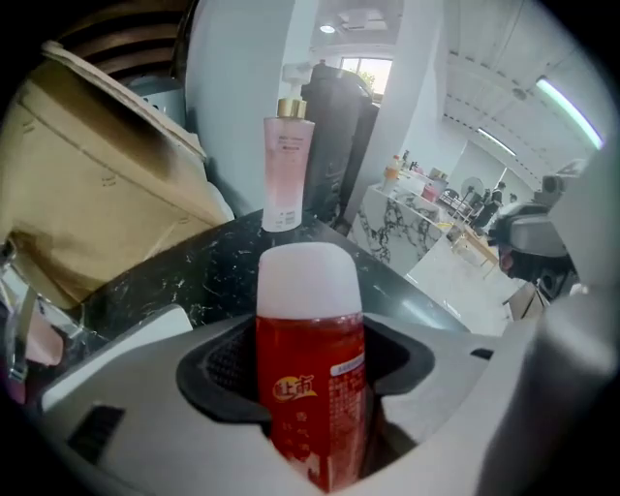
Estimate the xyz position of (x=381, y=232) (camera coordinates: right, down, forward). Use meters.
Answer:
(0.430, -0.074, 0.808)

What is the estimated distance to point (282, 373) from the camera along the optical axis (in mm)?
62

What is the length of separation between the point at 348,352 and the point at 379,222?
0.84 meters

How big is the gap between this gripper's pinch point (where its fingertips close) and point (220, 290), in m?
0.15

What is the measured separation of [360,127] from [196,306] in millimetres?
1364

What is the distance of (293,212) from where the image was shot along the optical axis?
0.26 m

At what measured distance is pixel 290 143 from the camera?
0.17 meters

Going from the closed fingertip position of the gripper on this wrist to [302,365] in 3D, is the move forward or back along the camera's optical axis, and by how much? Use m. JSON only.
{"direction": "back", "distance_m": 0.049}

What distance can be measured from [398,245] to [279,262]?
0.86 m

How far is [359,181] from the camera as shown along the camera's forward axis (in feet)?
3.83

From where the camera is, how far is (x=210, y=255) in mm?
214

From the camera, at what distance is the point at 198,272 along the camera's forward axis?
0.19m

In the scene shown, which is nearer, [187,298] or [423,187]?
[187,298]

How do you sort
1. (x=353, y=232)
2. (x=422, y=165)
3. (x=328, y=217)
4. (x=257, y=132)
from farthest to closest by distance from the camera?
1. (x=422, y=165)
2. (x=328, y=217)
3. (x=353, y=232)
4. (x=257, y=132)

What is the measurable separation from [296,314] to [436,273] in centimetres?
230.1

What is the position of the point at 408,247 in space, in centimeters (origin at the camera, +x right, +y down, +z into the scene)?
(55.5, 1.7, 71.9)

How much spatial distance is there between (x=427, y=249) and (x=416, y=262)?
105 mm

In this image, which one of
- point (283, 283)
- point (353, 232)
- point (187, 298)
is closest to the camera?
point (283, 283)

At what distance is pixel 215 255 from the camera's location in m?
0.21

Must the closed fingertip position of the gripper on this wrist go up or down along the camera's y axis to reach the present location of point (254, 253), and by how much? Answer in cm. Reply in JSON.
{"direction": "up", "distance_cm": 3.9}

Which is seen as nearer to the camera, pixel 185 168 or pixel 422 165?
pixel 185 168

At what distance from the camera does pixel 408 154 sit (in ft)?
11.49

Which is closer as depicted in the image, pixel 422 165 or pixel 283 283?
pixel 283 283

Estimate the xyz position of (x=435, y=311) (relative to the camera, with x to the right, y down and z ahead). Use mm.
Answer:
(221, 117, 193)

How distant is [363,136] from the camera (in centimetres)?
97.0

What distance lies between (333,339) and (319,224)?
0.871ft

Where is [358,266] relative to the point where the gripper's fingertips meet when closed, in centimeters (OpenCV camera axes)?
(8.0, -1.4, 13.4)
